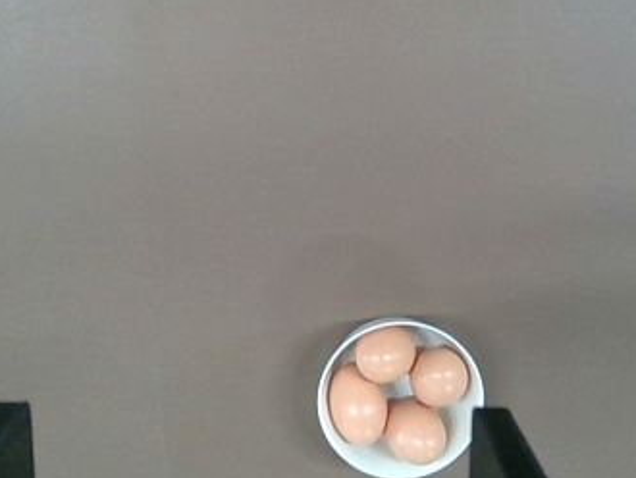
left or right from the gripper to the bowl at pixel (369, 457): Right.
in-hand camera vertical offset from the gripper axis to the bowl: Down: 20 centimeters.
the egg at pixel (355, 399) horizontal side vs hand: Right.
